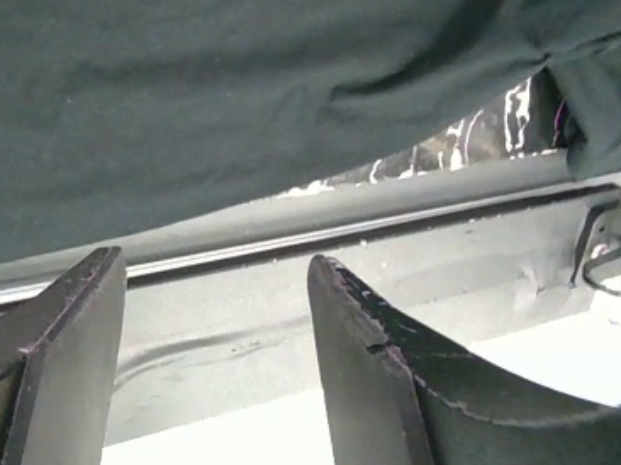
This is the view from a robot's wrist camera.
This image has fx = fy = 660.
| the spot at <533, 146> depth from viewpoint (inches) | 18.2 |
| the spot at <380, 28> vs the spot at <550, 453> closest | spot at <550, 453> |
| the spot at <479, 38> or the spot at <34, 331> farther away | spot at <479, 38> |
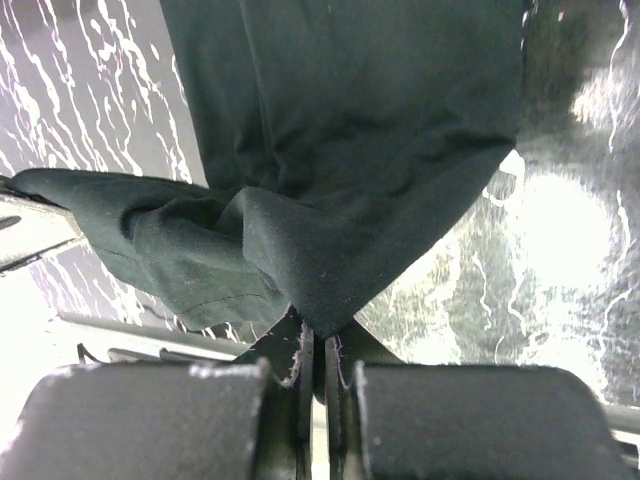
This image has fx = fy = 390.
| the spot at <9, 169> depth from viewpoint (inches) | 20.1 |
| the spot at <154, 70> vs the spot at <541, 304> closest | spot at <541, 304> |
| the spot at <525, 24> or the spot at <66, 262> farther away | spot at <66, 262> |
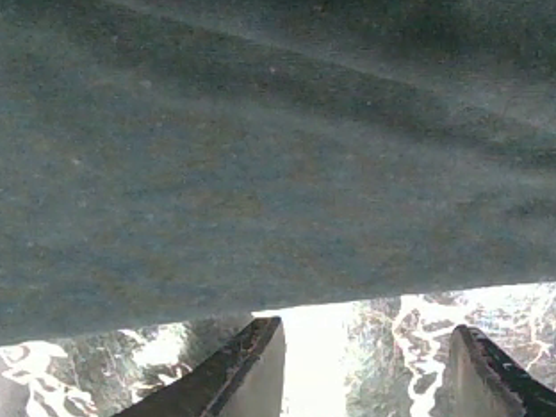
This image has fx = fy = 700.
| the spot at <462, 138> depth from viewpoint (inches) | 6.7 |
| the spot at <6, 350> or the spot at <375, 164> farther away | spot at <6, 350> |
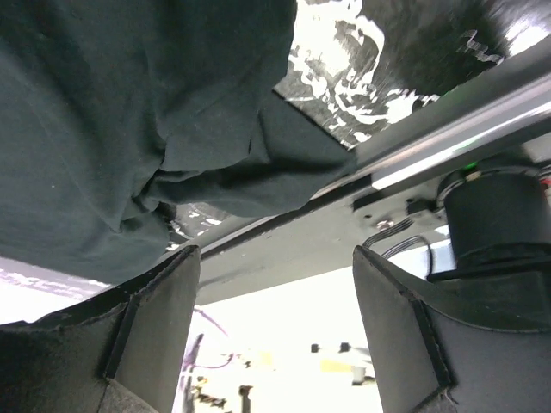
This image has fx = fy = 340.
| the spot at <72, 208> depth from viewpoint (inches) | 13.9 |
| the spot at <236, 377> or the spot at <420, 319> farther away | spot at <236, 377> |
